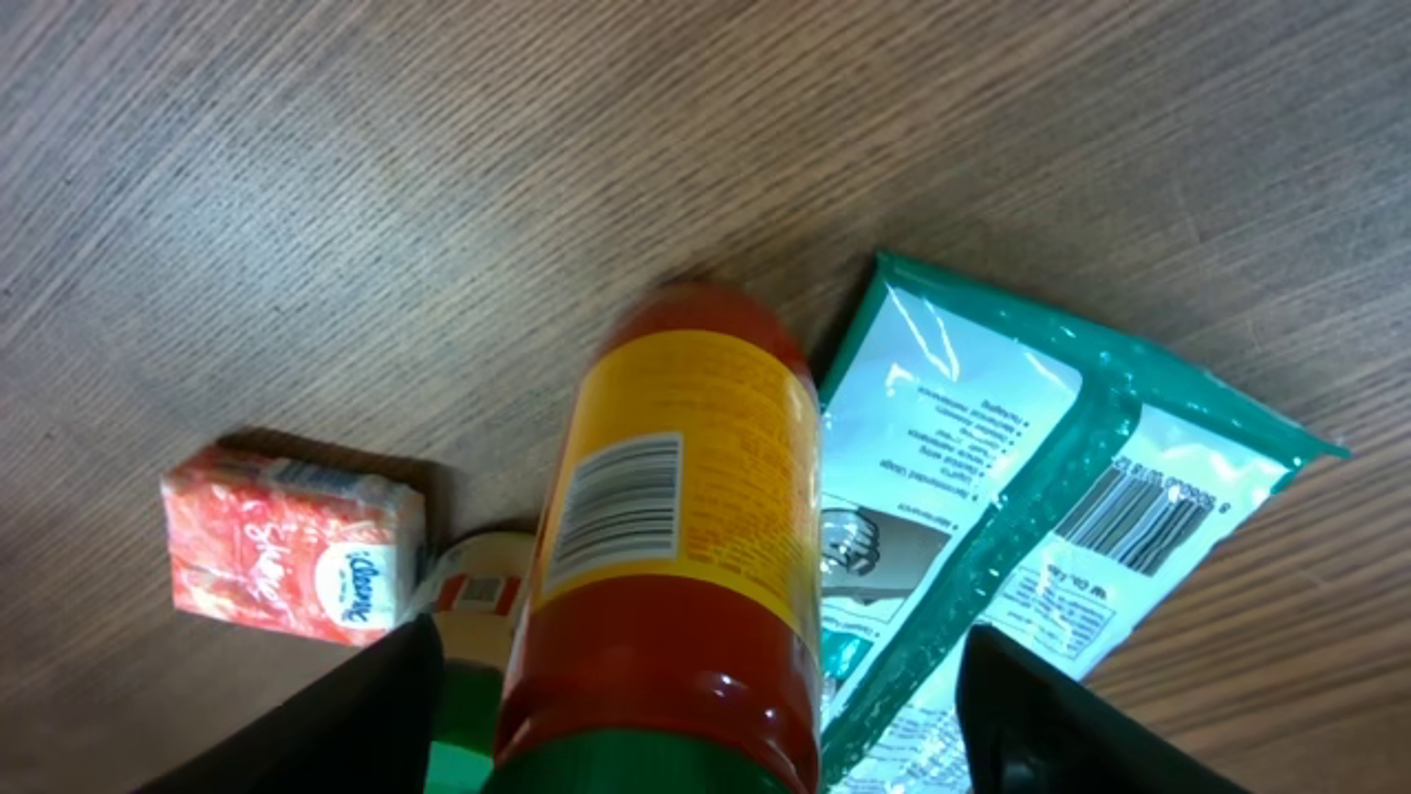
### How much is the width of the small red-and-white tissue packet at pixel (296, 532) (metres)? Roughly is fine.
0.08 metres

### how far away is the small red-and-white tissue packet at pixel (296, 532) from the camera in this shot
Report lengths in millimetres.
218 millimetres

